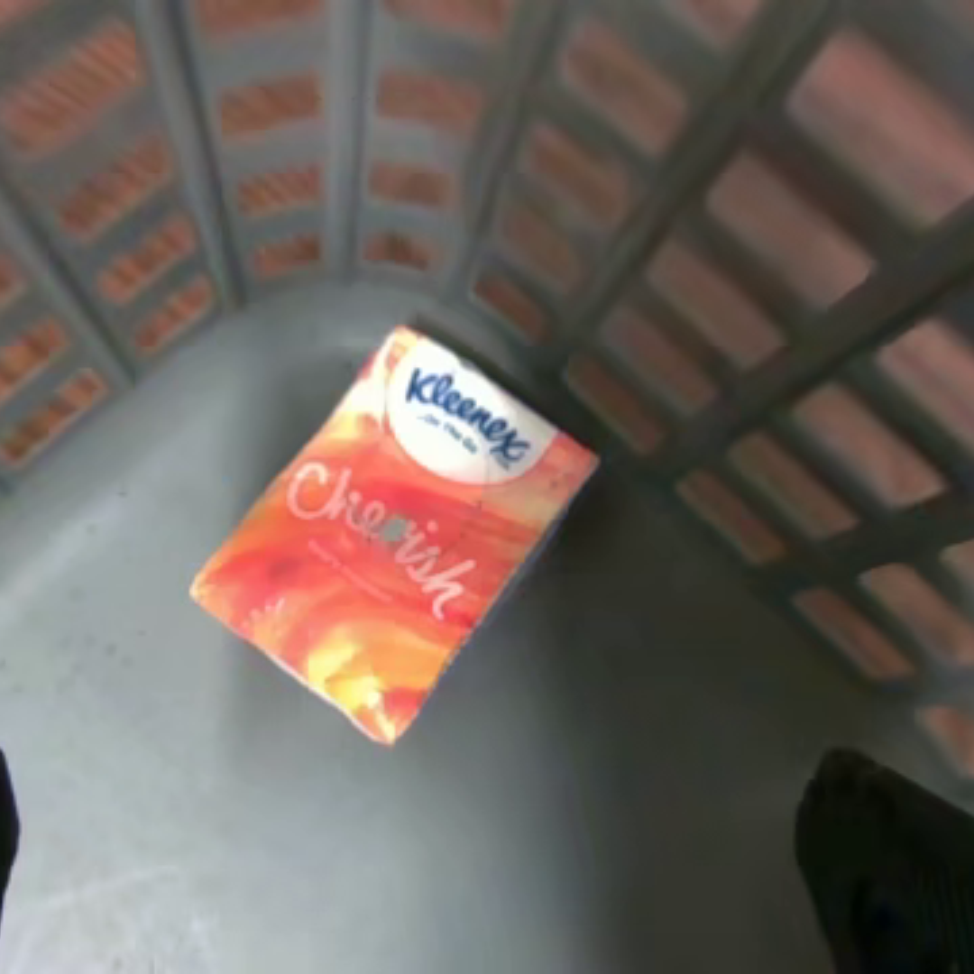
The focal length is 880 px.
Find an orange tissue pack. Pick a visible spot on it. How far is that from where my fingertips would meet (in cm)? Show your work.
Where the fingertips would meet: at (393, 798), depth ≈ 9.5 cm
Orange tissue pack: at (385, 539), depth ≈ 17.4 cm
Ahead = object depth - fingertip depth = 17.4 - 9.5 = 7.9 cm
Right of the fingertips ≈ -0.2 cm
Down from the fingertips ≈ -2.4 cm
Straight-line distance = √(ahead² + right² + down²) = √(7.9² + (-0.2)² + (-2.4)²) = 8.3 cm
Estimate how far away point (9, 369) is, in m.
0.16
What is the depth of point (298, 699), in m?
0.20
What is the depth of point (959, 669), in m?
0.17
